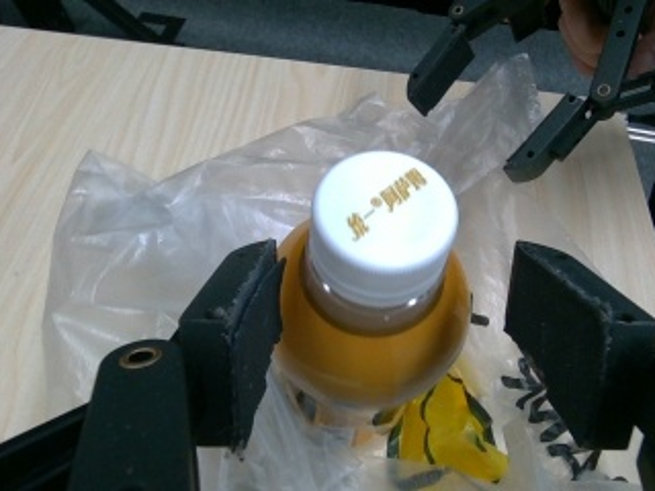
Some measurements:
Input: Which is farther out, pixel (x=449, y=432) or the bottle @ (x=373, y=328)?
1: the bottle @ (x=373, y=328)
2: pixel (x=449, y=432)
Output: 2
Input: Which is farther out, pixel (x=351, y=465) or the white cap @ (x=385, y=226)?
1: the white cap @ (x=385, y=226)
2: pixel (x=351, y=465)
Output: 2
Input: Which is farther out, pixel (x=185, y=68) or pixel (x=336, y=365)?
1: pixel (x=336, y=365)
2: pixel (x=185, y=68)
Output: 2
Input: Which is farther out, pixel (x=310, y=52) or pixel (x=608, y=99)?
1: pixel (x=310, y=52)
2: pixel (x=608, y=99)
Output: 1
Input: depth from camera for pixel (x=142, y=78)
1: 670 millimeters
2: 343 millimeters
Output: 2
Input: Not the pixel distance, the real one: how far is the white cap @ (x=385, y=226) from the bottle @ (x=373, y=328)?
1: 71 millimeters
2: 132 millimeters
3: 20 millimeters
4: 38 millimeters
Output: 3
Input: Between pixel (x=185, y=68) and pixel (x=608, y=99), how far is it?
1: 194 millimeters
2: 127 millimeters
3: 296 millimeters
Output: 3
